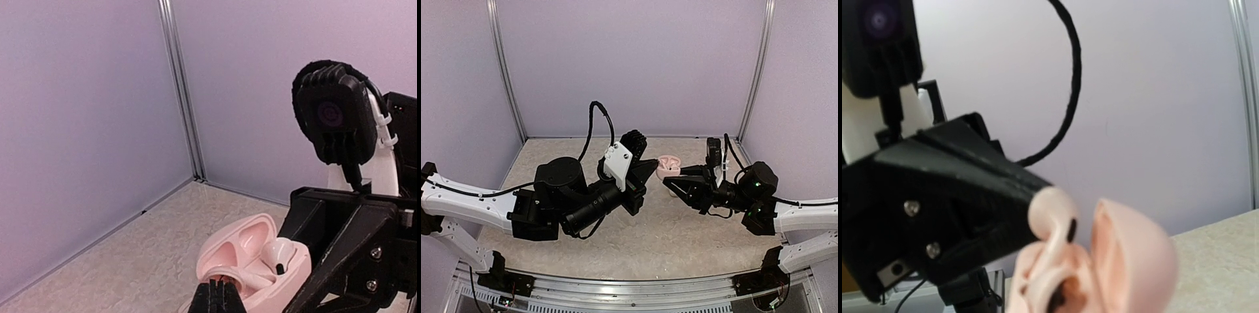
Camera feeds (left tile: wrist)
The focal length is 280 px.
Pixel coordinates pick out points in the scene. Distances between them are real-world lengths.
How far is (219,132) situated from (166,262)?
0.430m

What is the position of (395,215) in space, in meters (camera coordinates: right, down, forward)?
(0.095, 0.030, 0.120)

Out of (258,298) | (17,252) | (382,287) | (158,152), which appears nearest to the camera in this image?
(258,298)

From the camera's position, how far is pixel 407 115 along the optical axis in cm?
18.0

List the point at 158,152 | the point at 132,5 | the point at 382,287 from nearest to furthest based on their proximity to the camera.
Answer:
the point at 382,287 → the point at 132,5 → the point at 158,152

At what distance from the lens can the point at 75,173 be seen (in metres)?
0.665

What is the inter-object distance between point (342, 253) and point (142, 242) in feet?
2.077

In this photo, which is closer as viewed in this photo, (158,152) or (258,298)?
(258,298)

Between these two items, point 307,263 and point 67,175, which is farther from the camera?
point 67,175

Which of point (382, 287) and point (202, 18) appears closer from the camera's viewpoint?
point (382, 287)

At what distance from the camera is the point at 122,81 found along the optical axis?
72.8 centimetres

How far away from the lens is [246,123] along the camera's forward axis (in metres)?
0.783

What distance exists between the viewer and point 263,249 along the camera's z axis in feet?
0.385

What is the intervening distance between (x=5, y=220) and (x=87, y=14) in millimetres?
543

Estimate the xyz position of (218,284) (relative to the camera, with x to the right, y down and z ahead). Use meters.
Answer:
(0.003, 0.043, 0.089)

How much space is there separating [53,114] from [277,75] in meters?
0.549

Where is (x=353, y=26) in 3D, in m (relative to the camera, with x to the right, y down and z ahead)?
(0.297, -0.266, 0.486)

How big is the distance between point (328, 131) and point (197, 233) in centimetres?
58.7

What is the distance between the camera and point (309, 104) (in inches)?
5.18

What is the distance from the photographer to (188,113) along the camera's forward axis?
0.908 meters

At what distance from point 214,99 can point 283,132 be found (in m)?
0.234

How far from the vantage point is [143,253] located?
0.639 meters

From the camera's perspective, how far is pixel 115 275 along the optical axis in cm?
57.7
